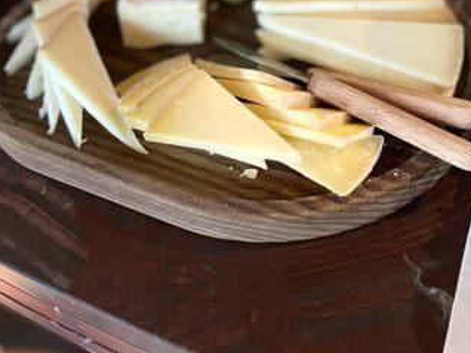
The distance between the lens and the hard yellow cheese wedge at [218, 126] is 548 mm.
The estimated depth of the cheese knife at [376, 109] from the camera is 553 mm.
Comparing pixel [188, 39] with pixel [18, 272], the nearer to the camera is pixel [18, 272].
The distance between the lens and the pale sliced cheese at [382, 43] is 610 mm.
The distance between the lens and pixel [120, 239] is 535 mm.
